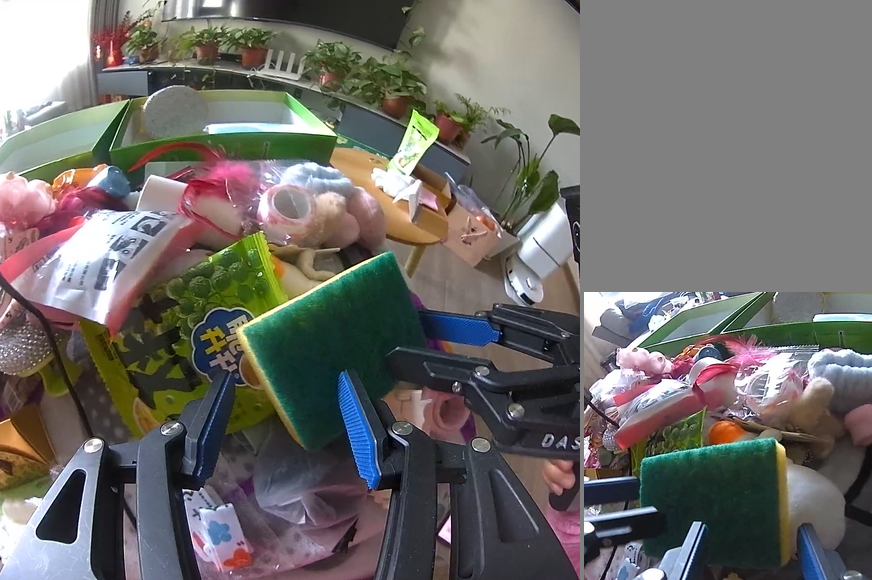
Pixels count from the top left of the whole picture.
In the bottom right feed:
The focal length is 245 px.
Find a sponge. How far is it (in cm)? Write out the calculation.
Location: (712, 502)
Opposite edges: (711, 446), (716, 564)
Apparent span = √((716 − 711)² + (564 − 446)²) = 118 px
Actual span ≈ 6.4 cm
Distance = focal length × actual span / apparent span = 245 × 6.4 / 118 = 13.3 cm
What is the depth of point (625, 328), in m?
1.453
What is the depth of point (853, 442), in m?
0.204
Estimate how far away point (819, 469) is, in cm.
21.8
